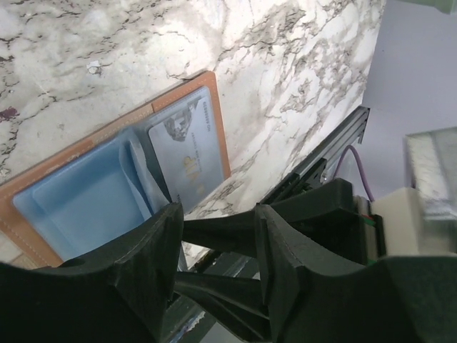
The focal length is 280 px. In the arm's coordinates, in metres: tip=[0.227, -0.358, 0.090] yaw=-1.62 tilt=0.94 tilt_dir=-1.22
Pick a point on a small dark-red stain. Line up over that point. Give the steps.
Small dark-red stain: at (8, 113)
Where the gripper would land: (139, 169)
Gap right in the picture ≈ -0.055 m
Gap up in the picture ≈ 0.052 m
Picture right, in the arm's axes = (cos(yaw), sin(yaw)) = (cos(-1.62), sin(-1.62)) = (-0.049, -0.999)
Picture up, in the arm's axes = (-sin(yaw), cos(yaw)) = (0.999, -0.049)
Move = gap right × picture right + gap up × picture up = -0.055 × (-0.049, -0.999) + 0.052 × (0.999, -0.049) = (0.055, 0.052) m
New position = tip + move = (0.227, -0.358) + (0.055, 0.052) = (0.282, -0.306) m
Length of the move = √(0.055² + 0.052²) = 0.076 m
Lined up before the move (within 0.02 m)? 0.076 ≥ 0.02, so no
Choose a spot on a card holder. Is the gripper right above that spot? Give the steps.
Card holder: at (105, 191)
Where the gripper would land: (139, 169)
Gap right in the picture ≈ -0.024 m
Gap up in the picture ≈ -0.006 m
Picture right, in the arm's axes = (cos(yaw), sin(yaw)) = (cos(-1.62), sin(-1.62)) = (-0.049, -0.999)
Picture up, in the arm's axes = (-sin(yaw), cos(yaw)) = (0.999, -0.049)
Move = gap right × picture right + gap up × picture up = -0.024 × (-0.049, -0.999) + (-0.006) × (0.999, -0.049) = (-0.005, 0.024) m
New position = tip + move = (0.227, -0.358) + (-0.005, 0.024) = (0.222, -0.334) m
Length of the move = √((-0.005)² + 0.024²) = 0.025 m
Lined up (within 0.02 m)? 0.025 ≥ 0.02, so no
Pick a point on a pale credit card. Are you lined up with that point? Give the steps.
Pale credit card: at (184, 141)
Where the gripper would land: (139, 169)
Gap right in the picture ≈ 0.043 m
Gap up in the picture ≈ 0.004 m
Picture right, in the arm's axes = (cos(yaw), sin(yaw)) = (cos(-1.62), sin(-1.62)) = (-0.049, -0.999)
Picture up, in the arm's axes = (-sin(yaw), cos(yaw)) = (0.999, -0.049)
Move = gap right × picture right + gap up × picture up = 0.043 × (-0.049, -0.999) + 0.004 × (0.999, -0.049) = (0.002, -0.043) m
New position = tip + move = (0.227, -0.358) + (0.002, -0.043) = (0.229, -0.401) m
Length of the move = √(0.002² + (-0.043)²) = 0.043 m
Lined up (within 0.02 m)? 0.043 ≥ 0.02, so no
